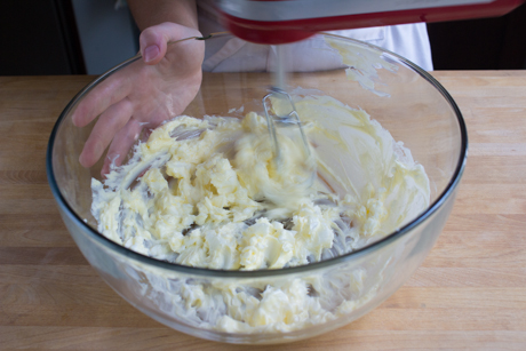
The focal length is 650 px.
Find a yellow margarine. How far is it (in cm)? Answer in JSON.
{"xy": [261, 206], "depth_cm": 53.1}
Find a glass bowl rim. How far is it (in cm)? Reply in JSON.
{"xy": [258, 272], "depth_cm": 36.0}
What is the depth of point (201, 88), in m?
0.578
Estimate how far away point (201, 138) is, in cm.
56.9
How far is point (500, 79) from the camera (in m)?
0.633
